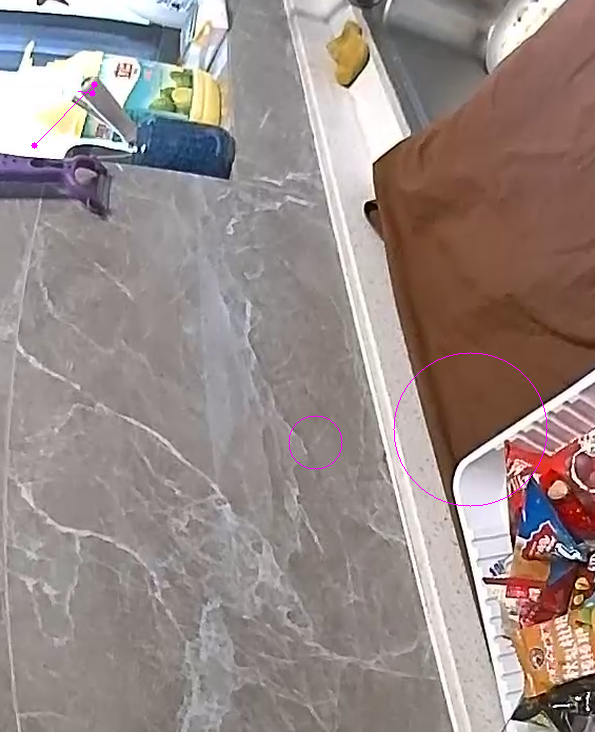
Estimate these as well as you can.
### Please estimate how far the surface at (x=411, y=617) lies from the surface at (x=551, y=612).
It's about 0.135 metres.

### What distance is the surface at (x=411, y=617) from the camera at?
0.448 metres.

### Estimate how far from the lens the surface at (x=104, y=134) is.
The depth is 0.679 metres.

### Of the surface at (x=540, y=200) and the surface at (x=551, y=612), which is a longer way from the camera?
The farther one is the surface at (x=540, y=200).

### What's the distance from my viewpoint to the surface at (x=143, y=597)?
I'd estimate 0.387 metres.

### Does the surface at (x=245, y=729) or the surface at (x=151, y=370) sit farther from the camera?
The surface at (x=151, y=370) lies farther out.

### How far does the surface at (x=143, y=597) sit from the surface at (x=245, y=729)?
Around 0.105 metres, point to point.

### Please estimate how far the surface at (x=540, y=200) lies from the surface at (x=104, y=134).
Somewhere around 0.469 metres.

